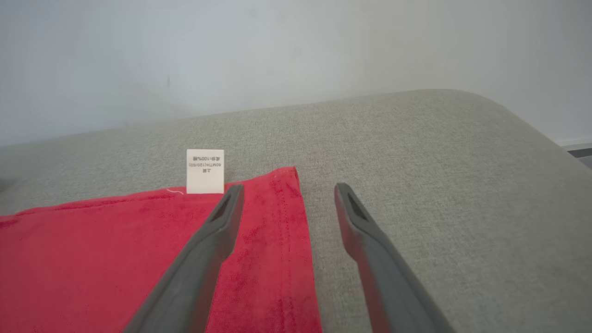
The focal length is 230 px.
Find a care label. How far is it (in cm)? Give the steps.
Position in the image: (204, 158)
Endpoints: (205, 149), (205, 193)
Size in the image = 193 - 149 = 44 px
True size ≈ 3.2 cm
Depth = focal length · true size / size in the image = 230 · 3.2 / 44 = 16.7 cm
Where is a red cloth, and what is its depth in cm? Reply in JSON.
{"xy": [89, 251], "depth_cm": 14.1}
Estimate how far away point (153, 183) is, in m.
0.188
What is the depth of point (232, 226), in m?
0.089
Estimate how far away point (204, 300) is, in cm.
6.6
